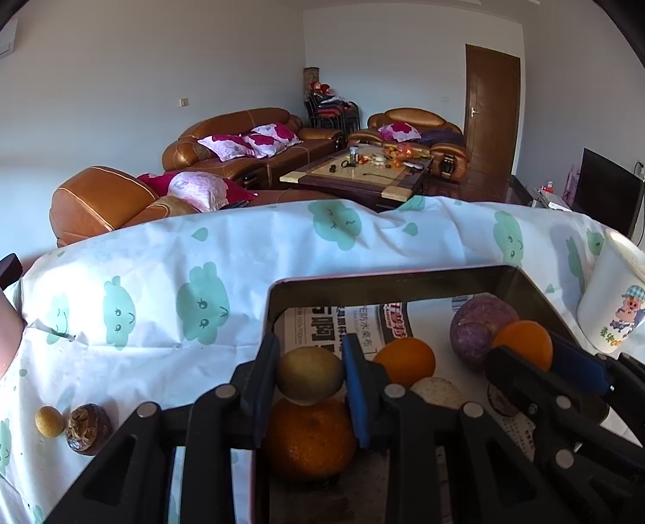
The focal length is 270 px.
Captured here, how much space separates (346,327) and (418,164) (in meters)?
1.96

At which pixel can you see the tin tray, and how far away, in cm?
[386, 278], 17.6 cm

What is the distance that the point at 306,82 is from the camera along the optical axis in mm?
3711

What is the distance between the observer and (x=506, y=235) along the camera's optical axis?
8.28 inches

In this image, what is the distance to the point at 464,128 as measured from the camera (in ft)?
10.81

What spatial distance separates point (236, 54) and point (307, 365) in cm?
359.5

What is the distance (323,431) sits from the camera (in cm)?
9.7

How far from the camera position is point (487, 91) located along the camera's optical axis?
110.20 inches

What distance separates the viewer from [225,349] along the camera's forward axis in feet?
0.57

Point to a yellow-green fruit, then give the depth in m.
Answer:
(310, 374), 0.096 m

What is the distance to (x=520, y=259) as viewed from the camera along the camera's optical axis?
0.694ft

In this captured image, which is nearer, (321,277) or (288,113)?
(321,277)

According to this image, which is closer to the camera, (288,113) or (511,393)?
(511,393)

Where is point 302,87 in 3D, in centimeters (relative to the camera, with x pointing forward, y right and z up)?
(369.2, -29.0, 291.9)

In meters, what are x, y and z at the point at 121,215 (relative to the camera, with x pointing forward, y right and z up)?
(0.792, -0.775, 0.192)

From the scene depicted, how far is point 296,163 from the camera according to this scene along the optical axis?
2442 millimetres

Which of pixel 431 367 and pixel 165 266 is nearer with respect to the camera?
pixel 431 367

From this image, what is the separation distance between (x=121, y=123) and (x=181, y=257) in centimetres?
241.9

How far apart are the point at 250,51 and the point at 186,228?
3.66 m

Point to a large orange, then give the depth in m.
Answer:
(309, 439), 0.094 m
